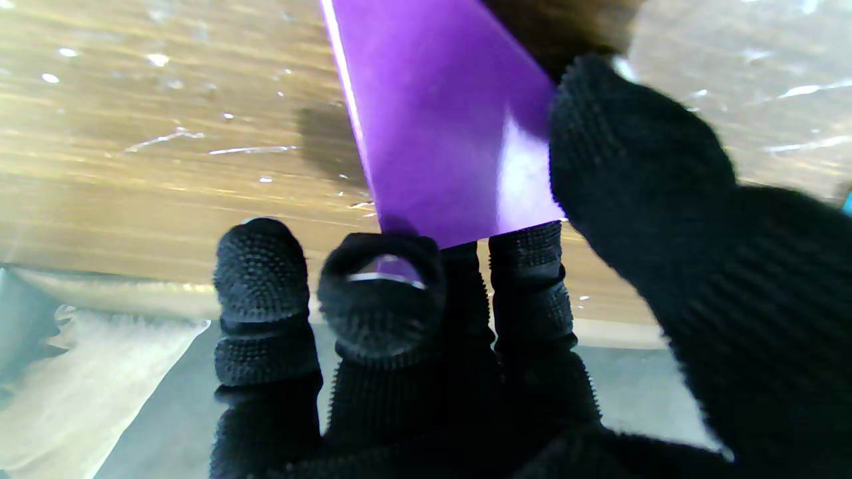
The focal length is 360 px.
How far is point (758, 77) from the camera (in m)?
0.06
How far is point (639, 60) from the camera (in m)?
0.06
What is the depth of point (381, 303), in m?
0.08
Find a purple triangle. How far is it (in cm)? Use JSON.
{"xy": [448, 90], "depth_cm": 7.8}
